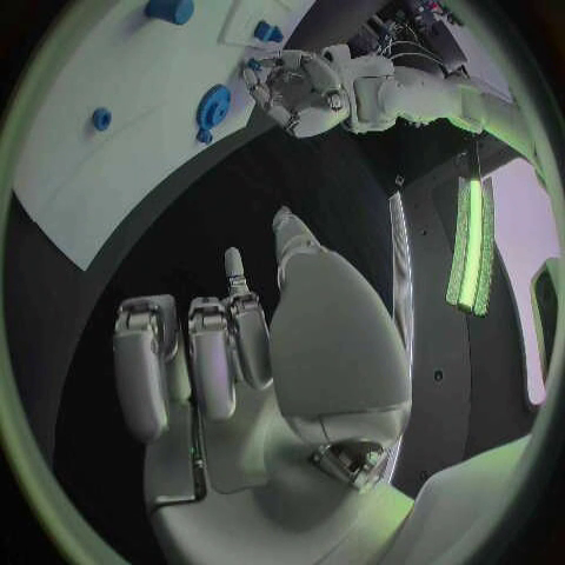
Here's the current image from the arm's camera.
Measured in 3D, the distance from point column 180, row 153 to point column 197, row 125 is 0.044 m.
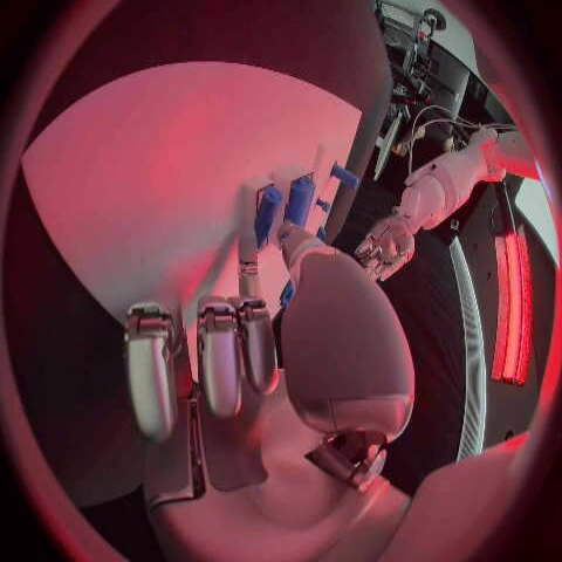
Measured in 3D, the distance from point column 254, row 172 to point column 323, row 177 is 0.143 m.
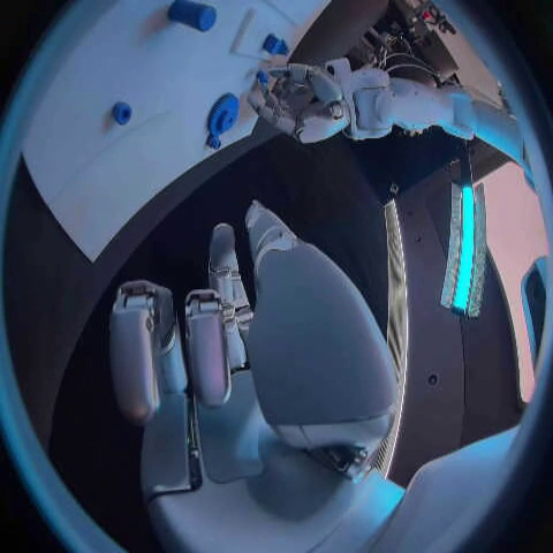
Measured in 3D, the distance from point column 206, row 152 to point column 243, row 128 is 0.112 m.
